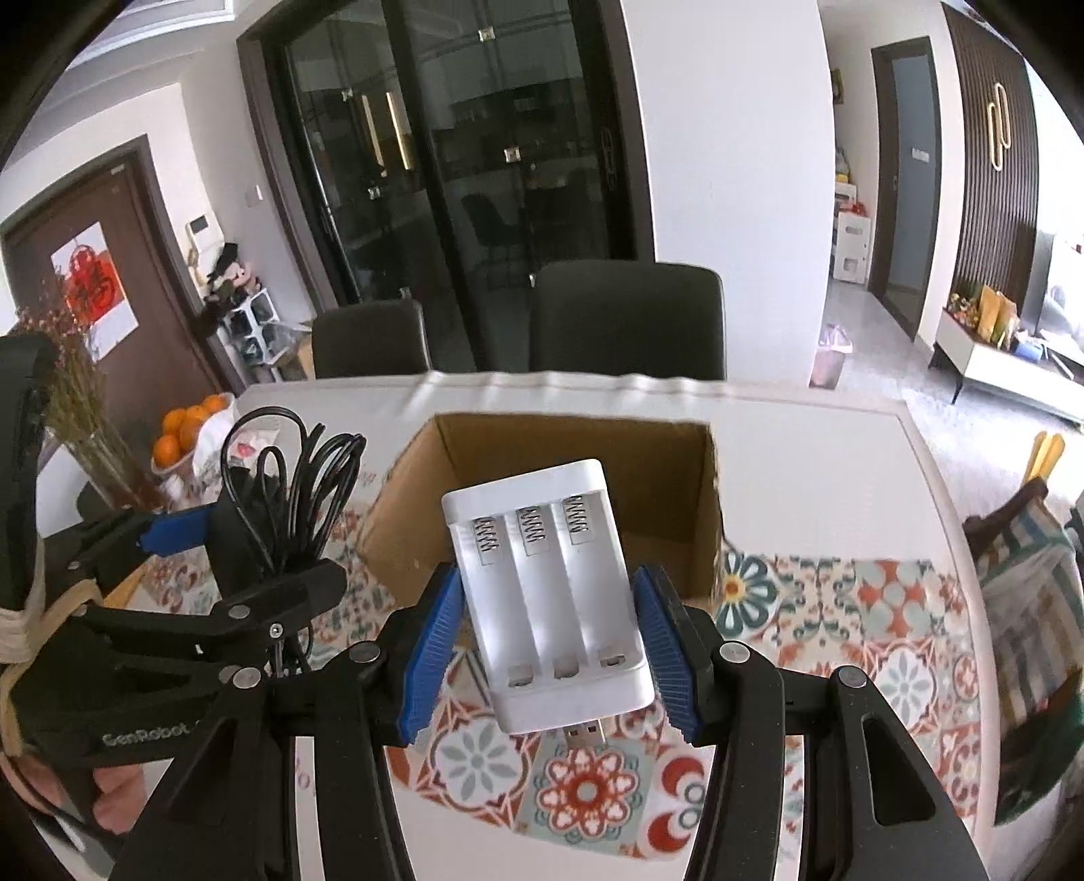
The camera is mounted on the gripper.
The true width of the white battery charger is 4.5 cm.
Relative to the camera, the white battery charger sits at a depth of 11.1 cm.
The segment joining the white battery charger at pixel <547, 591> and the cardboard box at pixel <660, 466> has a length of 23.7 cm.
